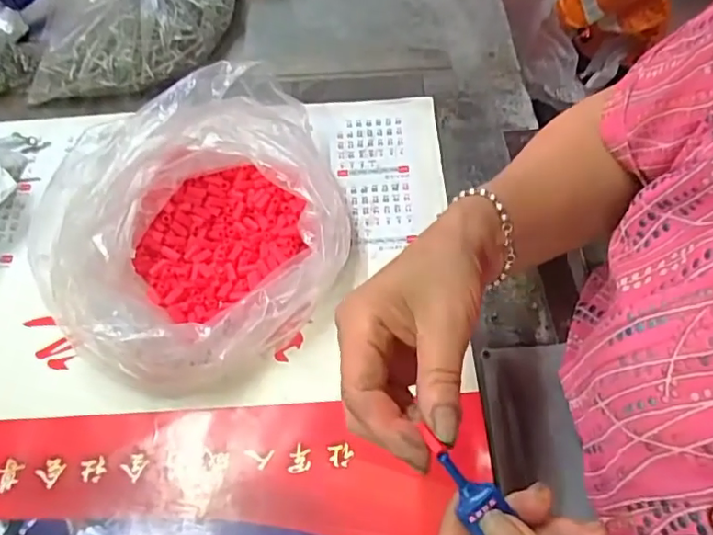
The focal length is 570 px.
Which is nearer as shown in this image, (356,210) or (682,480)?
(682,480)

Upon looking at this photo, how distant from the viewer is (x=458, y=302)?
277mm

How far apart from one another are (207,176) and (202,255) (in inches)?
2.47

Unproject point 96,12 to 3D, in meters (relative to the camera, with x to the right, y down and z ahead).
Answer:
(-0.241, -0.236, 0.524)

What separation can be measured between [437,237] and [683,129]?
0.137 m

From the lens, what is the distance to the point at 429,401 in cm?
26.1

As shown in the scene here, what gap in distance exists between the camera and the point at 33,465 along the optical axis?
0.378 m

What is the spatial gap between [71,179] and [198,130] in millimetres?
102

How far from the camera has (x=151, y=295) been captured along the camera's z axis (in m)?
0.415

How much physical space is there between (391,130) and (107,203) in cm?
25.1

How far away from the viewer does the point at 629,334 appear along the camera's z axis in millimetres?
283

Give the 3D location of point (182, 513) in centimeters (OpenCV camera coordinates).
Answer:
(-11.2, 15.8, 36.4)

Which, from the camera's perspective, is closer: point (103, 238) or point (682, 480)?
point (682, 480)

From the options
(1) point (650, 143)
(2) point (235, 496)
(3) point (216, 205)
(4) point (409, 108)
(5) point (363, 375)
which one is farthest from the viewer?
(4) point (409, 108)

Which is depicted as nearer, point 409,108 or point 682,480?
point 682,480

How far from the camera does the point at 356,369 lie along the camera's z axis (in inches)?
10.30

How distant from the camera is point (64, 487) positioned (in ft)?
1.220

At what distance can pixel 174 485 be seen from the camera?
1.222 feet

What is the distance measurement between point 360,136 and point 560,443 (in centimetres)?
30.2

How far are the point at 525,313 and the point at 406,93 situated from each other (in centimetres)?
23.8

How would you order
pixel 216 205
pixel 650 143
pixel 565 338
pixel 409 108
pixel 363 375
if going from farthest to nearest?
pixel 409 108
pixel 216 205
pixel 565 338
pixel 650 143
pixel 363 375

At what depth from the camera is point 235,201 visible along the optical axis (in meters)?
0.459

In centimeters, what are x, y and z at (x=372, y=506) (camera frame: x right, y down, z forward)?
(1.0, 15.6, 36.9)
